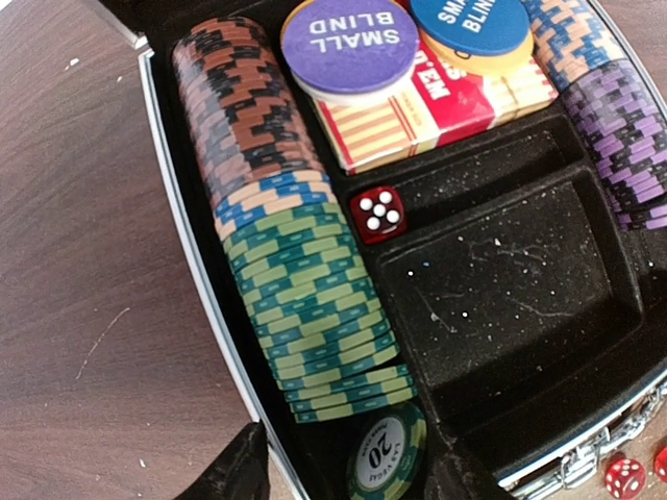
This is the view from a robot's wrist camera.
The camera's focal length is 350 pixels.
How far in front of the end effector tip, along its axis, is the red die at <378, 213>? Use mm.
Around 48mm to go.
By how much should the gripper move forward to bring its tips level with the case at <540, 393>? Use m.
About 0.017m along the axis.
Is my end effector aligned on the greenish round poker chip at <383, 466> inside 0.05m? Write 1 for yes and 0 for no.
1
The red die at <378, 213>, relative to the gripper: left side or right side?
Going by the photo, right.
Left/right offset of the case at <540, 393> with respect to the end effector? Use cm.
Looks like 7.2cm to the right.
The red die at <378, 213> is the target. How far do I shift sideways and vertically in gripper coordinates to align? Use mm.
Move 10mm to the right and 54mm up.
